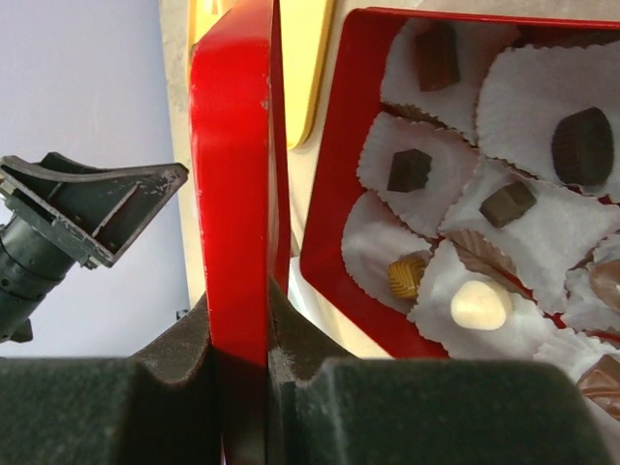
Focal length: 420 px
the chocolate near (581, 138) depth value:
20 cm
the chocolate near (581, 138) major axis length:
4 cm
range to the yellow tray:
39 cm
